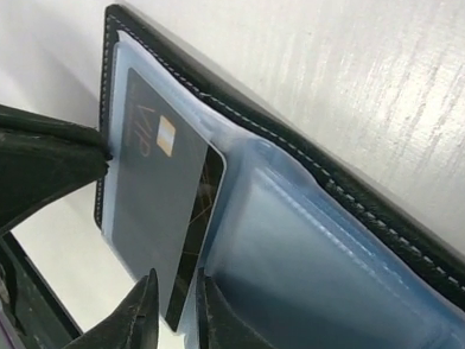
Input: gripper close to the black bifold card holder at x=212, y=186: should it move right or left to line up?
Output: right
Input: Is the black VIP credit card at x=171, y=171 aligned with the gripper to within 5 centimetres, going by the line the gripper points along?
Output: yes
